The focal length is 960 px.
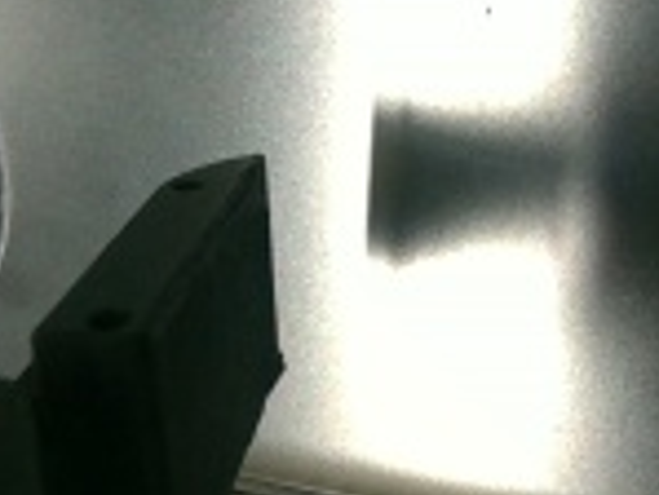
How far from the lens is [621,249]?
0.378ft

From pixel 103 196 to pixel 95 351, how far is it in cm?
8.1

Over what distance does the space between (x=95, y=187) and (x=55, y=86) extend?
16mm

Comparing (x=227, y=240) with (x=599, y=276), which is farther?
(x=599, y=276)

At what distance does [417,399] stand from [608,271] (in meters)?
0.03

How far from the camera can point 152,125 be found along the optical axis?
0.461 feet

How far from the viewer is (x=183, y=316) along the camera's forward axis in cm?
7.6

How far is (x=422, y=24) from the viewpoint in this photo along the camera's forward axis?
118mm

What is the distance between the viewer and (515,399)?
0.13 m

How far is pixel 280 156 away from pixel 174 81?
0.02 meters

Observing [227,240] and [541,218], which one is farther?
[541,218]

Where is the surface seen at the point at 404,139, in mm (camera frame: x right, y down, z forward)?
(10, -14, 124)

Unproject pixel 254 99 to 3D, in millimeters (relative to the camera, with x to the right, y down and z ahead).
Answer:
(-10, -20, 132)

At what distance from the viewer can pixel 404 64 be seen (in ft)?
0.40

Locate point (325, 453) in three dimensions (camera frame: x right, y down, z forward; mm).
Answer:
(0, 30, 144)

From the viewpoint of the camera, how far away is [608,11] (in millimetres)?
107

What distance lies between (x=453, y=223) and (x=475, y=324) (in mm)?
14

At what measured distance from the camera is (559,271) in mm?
120

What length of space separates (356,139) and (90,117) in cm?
4.2

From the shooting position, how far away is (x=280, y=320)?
14.1 cm
